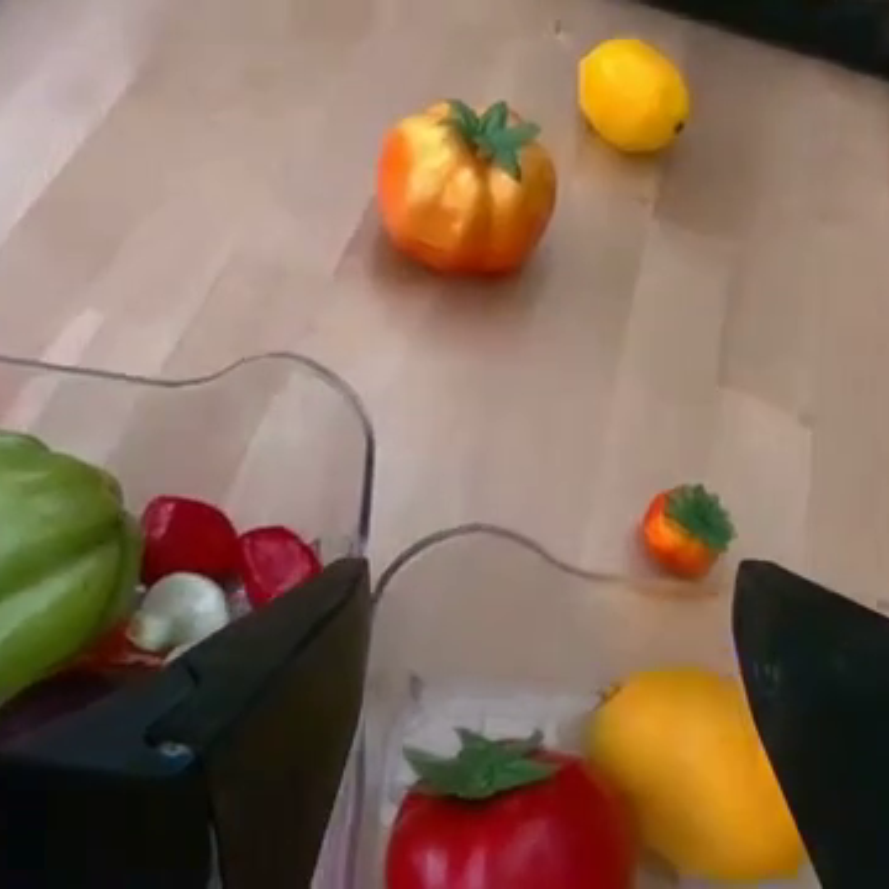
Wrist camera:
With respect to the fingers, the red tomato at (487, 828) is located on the left.
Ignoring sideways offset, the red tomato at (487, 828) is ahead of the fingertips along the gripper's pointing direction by 6.1 cm.
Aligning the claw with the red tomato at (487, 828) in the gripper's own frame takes 1.1 cm left and 10.3 cm down.
